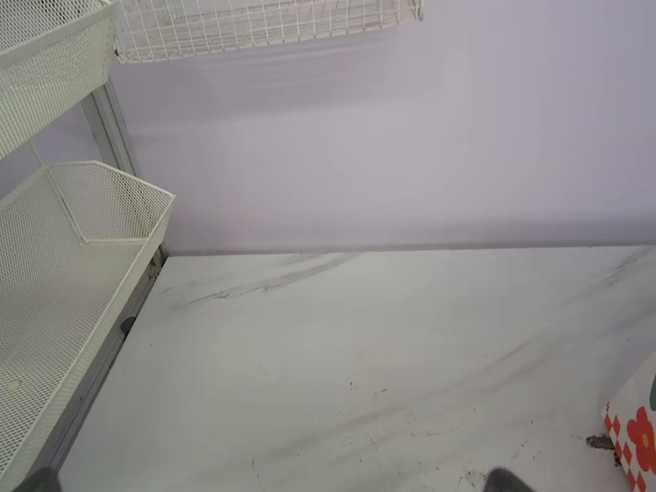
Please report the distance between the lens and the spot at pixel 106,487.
Around 38.1 cm

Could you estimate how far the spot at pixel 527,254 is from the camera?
Around 60.6 cm

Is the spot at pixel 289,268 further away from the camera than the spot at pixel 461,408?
Yep

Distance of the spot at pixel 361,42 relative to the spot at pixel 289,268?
Around 29.4 cm

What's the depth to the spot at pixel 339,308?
Around 54.9 cm

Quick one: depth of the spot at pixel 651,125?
Around 54.7 cm

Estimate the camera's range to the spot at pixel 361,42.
Around 50.6 cm

